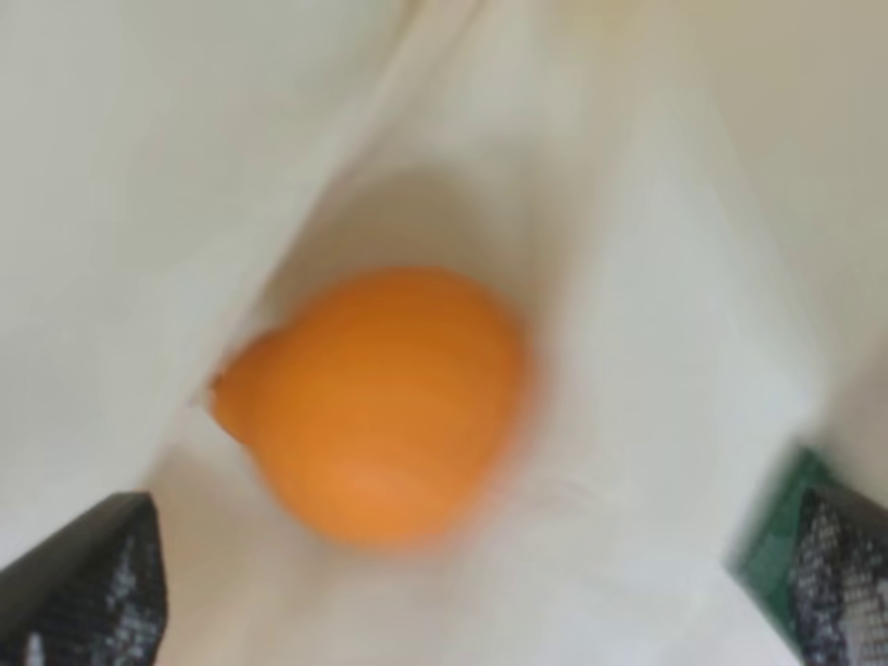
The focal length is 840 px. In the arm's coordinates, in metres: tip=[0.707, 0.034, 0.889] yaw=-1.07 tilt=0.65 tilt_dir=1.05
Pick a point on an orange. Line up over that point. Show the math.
Orange: at (411, 405)
Going straight down, the gripper lands at: (612, 499)
Gap right in the picture ≈ -0.036 m
Gap up in the picture ≈ 0.024 m
Picture right, in the arm's axes = (cos(yaw), sin(yaw)) = (cos(-1.07), sin(-1.07)) = (0.480, -0.877)
Picture up, in the arm's axes = (-sin(yaw), cos(yaw)) = (0.877, 0.480)
Move = gap right * picture right + gap up * picture up = -0.036 * (0.480, -0.877) + 0.024 * (0.877, 0.480) = (0.004, 0.043) m
Target = tip + move = (0.707, 0.034) + (0.004, 0.043) = (0.711, 0.077) m
Length of the move = sqrt(0.004^2 + 0.043^2) = 0.043 m
Lined up already (within 0.02 m)? 0.043 >= 0.02, so no
